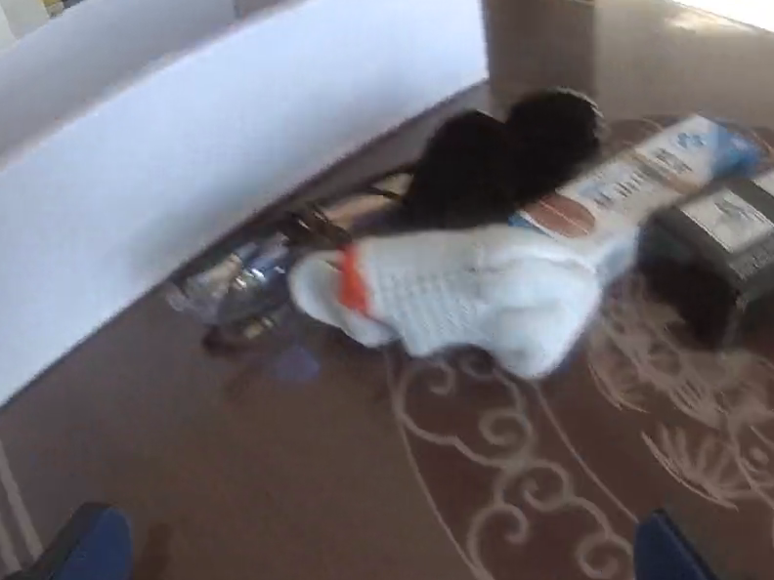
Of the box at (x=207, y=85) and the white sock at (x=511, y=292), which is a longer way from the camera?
box
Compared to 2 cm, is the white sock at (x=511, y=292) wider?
Yes
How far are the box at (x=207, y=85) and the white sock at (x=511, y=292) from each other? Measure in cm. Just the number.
17.0
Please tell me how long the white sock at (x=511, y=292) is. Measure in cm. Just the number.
10.8
